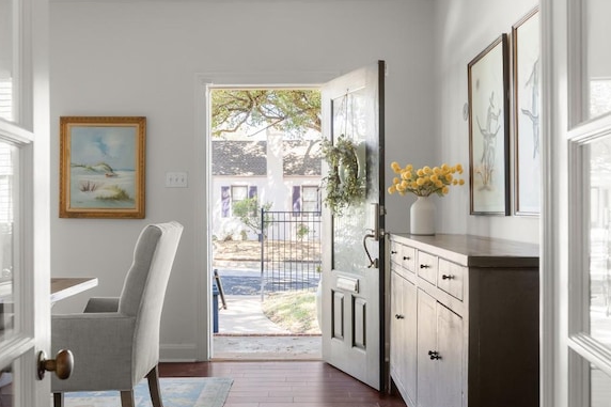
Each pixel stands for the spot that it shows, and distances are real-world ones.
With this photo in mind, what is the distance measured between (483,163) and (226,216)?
10592mm

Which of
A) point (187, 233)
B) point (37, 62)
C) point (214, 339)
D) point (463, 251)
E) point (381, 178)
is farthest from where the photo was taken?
point (214, 339)

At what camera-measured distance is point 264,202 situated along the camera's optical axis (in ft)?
44.7

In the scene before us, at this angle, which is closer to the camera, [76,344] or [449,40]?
[76,344]

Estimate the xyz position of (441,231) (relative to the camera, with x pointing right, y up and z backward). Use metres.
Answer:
(0.93, -0.19, -4.18)

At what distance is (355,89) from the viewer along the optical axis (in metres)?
3.97

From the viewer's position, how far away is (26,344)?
97cm

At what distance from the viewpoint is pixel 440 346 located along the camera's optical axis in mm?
2209

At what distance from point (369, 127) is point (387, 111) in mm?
749

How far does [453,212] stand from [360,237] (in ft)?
2.01

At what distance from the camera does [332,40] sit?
448cm

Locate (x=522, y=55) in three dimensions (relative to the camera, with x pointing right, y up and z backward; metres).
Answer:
(0.97, 0.66, -2.73)

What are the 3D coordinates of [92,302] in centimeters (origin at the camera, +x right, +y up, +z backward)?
(-115, -54, -327)

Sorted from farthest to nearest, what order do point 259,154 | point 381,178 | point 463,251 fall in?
1. point 259,154
2. point 381,178
3. point 463,251

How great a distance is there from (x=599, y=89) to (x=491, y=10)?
2.47 meters

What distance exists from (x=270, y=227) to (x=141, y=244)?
949cm

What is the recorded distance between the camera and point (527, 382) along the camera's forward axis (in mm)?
1805

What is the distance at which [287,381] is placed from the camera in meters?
3.94

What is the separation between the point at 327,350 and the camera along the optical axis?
439cm

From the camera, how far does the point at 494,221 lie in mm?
3106

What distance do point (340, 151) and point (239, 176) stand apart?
32.8 ft

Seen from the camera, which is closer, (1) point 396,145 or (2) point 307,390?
(2) point 307,390

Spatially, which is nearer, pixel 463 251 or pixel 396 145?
pixel 463 251
